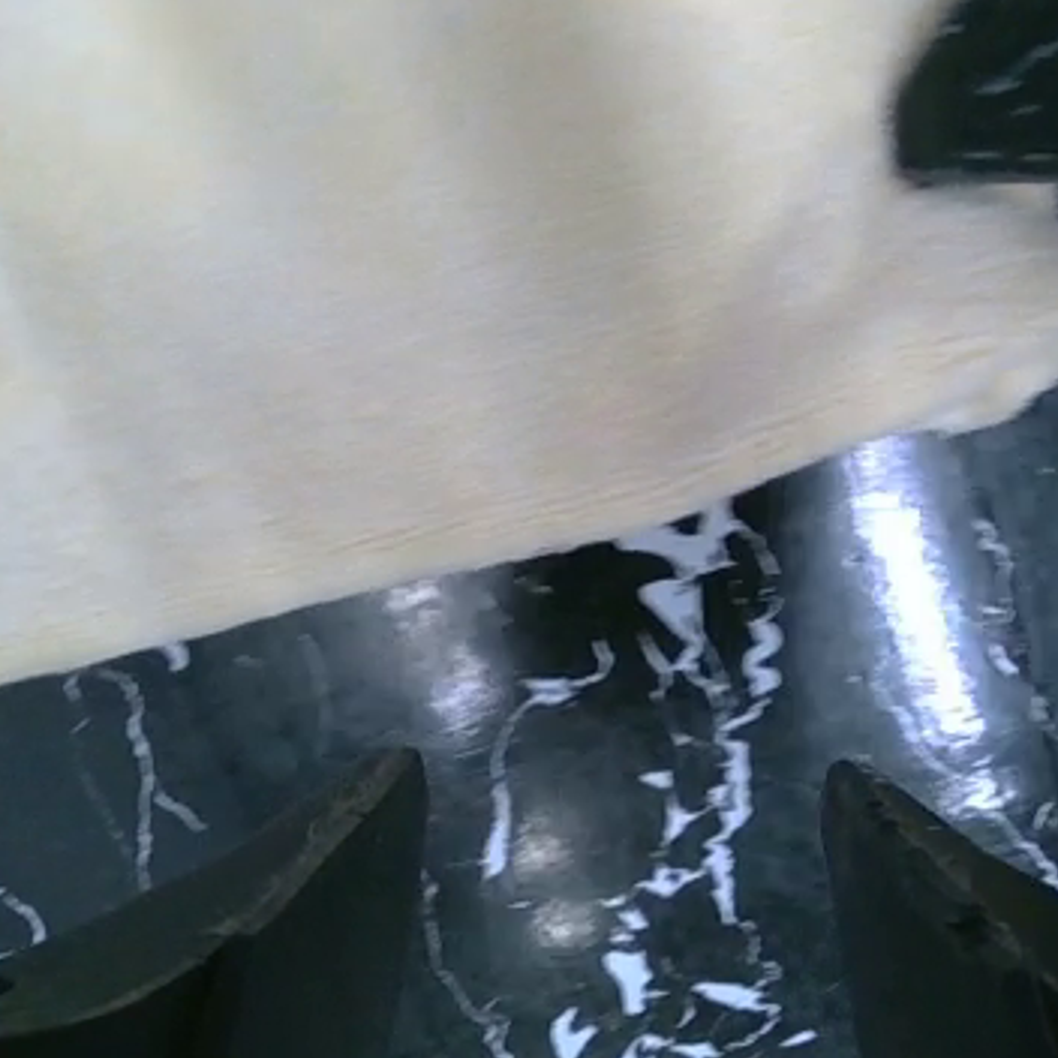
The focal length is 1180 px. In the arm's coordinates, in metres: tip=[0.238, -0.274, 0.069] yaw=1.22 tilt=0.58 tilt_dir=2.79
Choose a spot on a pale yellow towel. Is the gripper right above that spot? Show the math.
Pale yellow towel: at (163, 275)
Going straight down, the gripper lands at: (628, 659)
Offset right in the image ≈ -0.068 m
Offset up in the image ≈ 0.064 m
Image right, in the arm's axes = (cos(yaw), sin(yaw)) = (cos(1.22), sin(1.22)) = (0.344, 0.939)
Image up, in the arm's axes = (-sin(yaw), cos(yaw)) = (-0.939, 0.344)
Move = offset right × image right + offset up × image up = -0.068 × (0.344, 0.939) + 0.064 × (-0.939, 0.344) = (-0.083, -0.042) m
Goal = tip + move = (0.238, -0.274) + (-0.083, -0.042) = (0.155, -0.316) m
Distance to move = √((-0.083)² + (-0.042)²) = 0.093 m
Lined up (within 0.02 m)? 0.093 ≥ 0.02, so no
